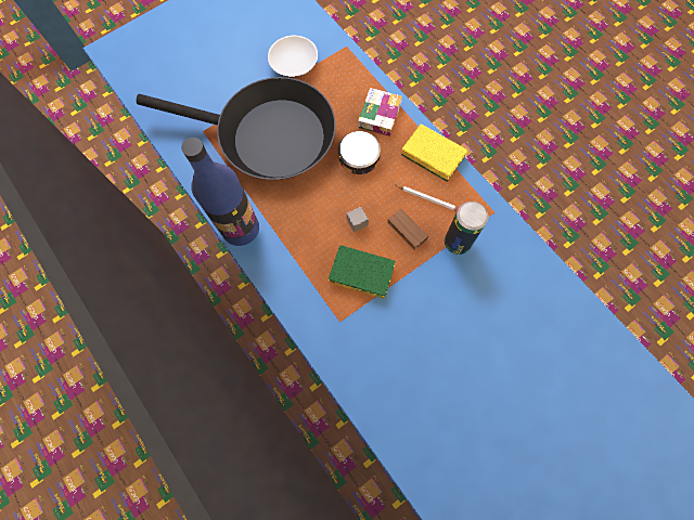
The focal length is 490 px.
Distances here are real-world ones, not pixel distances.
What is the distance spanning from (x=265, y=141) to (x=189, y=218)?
1055 mm

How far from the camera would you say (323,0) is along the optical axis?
231.6cm

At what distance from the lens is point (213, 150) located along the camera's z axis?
103.0cm

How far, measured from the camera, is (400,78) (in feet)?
7.11

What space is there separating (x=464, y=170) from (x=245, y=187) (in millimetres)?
448

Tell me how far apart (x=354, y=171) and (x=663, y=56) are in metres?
1.97

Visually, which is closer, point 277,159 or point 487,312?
point 487,312

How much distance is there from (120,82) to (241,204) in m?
0.51

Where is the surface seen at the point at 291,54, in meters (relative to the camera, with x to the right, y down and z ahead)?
(-0.125, -0.459, 1.097)

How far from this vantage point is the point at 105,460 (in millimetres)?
1689

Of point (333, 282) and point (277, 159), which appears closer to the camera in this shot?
point (333, 282)

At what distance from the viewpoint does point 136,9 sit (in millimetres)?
2320

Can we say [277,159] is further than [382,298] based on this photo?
Yes

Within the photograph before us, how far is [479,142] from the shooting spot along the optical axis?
2058mm

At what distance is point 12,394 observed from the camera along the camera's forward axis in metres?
1.76

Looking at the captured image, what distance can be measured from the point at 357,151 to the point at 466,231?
29.0cm

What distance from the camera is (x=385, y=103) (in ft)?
3.36

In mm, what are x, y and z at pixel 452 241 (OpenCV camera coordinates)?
(193, -35, 897)

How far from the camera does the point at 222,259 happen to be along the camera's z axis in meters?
1.91

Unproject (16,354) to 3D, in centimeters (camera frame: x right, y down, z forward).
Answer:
(-121.8, 35.0, 181.1)

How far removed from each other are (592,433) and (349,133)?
709 mm
